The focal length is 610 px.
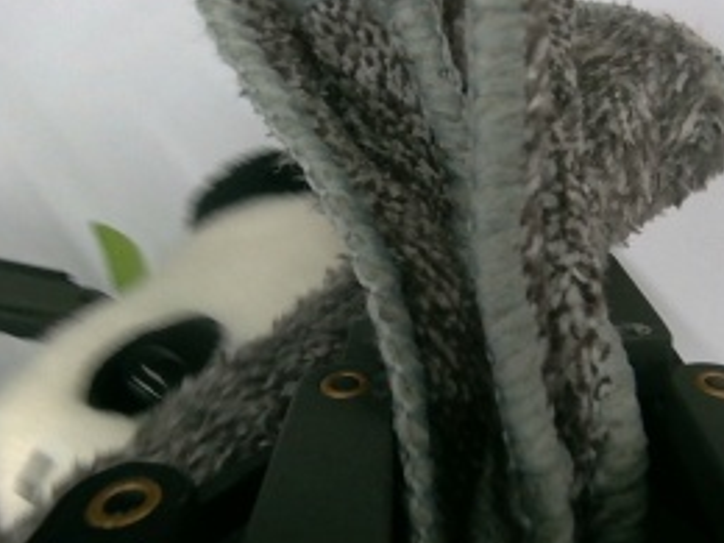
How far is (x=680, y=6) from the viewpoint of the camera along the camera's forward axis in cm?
18.3

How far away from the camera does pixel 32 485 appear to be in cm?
10.7

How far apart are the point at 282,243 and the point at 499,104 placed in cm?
7.6

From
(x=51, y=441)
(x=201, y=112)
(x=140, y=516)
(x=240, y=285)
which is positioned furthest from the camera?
(x=201, y=112)

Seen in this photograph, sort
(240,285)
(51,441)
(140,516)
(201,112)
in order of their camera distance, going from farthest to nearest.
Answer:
(201,112), (240,285), (51,441), (140,516)

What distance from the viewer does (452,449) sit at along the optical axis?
0.073 m

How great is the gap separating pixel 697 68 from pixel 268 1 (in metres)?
0.063

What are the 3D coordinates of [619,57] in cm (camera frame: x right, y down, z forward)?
(3.7, -3.1, 8.3)

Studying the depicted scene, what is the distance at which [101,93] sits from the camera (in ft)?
0.875

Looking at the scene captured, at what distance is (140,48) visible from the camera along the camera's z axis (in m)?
0.263

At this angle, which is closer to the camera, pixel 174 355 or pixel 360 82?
pixel 360 82

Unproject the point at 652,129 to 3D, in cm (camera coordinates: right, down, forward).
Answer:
(4.3, -2.1, 8.3)

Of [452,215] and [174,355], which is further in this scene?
[174,355]

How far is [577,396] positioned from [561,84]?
0.122ft

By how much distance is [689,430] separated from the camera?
0.203 ft

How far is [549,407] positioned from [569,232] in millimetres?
21

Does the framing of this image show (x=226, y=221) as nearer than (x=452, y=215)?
No

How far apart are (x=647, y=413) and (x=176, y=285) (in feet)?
0.320

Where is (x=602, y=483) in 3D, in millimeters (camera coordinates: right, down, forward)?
(28, 25, 67)

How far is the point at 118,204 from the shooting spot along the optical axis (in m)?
0.254

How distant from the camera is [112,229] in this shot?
0.829 feet

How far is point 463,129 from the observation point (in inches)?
2.84
